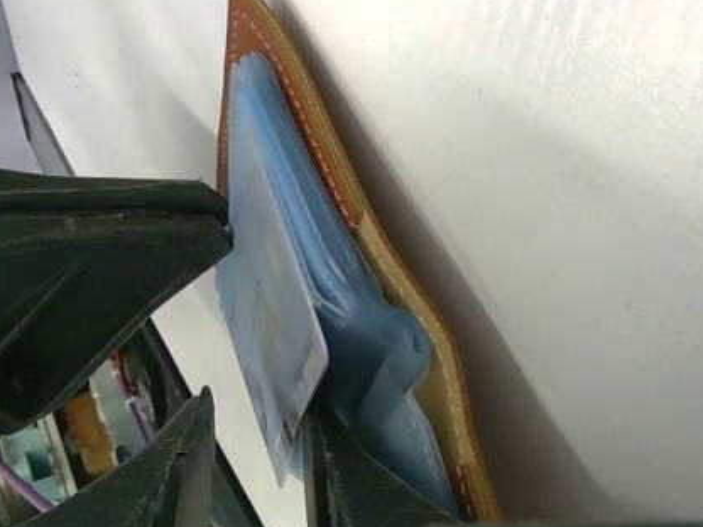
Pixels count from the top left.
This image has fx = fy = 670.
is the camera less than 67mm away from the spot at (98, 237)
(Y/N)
N
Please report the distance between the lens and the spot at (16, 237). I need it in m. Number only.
0.147
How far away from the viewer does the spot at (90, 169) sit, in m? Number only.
0.393
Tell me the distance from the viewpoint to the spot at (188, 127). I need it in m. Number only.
0.208
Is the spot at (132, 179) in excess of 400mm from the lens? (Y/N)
N
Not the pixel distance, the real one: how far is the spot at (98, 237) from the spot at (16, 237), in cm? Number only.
1.9
